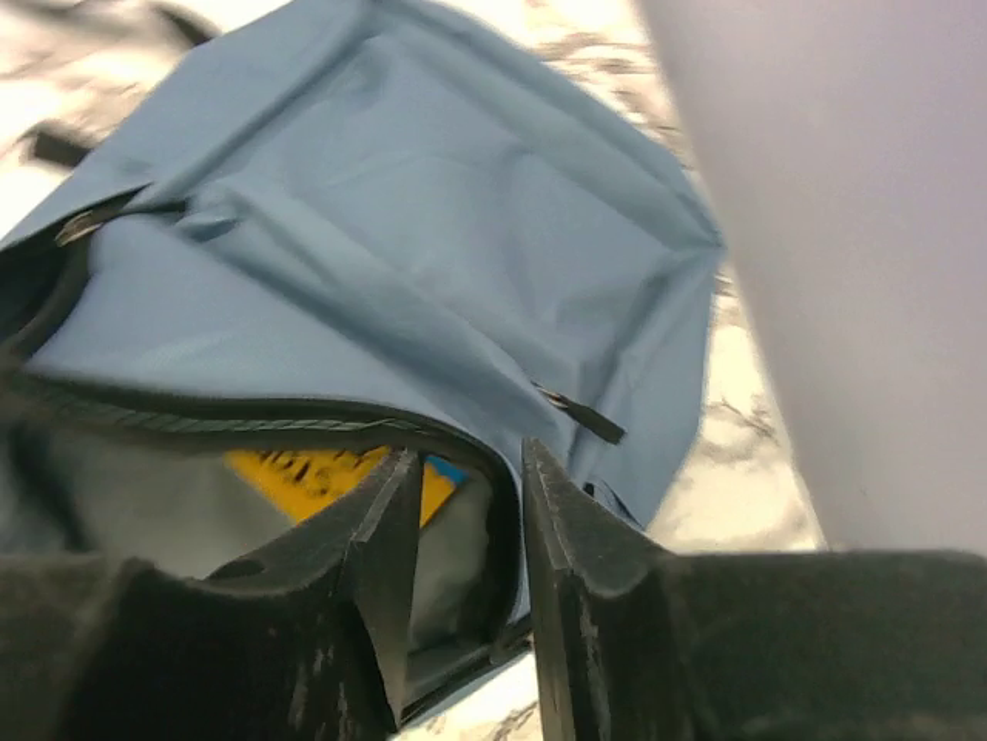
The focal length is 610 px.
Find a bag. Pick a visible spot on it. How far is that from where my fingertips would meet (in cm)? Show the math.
Where the fingertips would meet: pixel (474, 454), depth ≈ 14.9 cm
Bag: pixel (364, 235), depth ≈ 32.9 cm
Ahead = object depth − fingertip depth = 32.9 − 14.9 = 18.0 cm
Right of the fingertips ≈ -6.7 cm
Down from the fingertips ≈ -9.5 cm
Distance = √(ahead² + right² + down²) = √(18.0² + (-6.7)² + (-9.5)²) = 21.4 cm
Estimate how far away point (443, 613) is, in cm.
33.2
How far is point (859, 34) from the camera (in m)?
0.35
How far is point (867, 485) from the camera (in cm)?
42.3
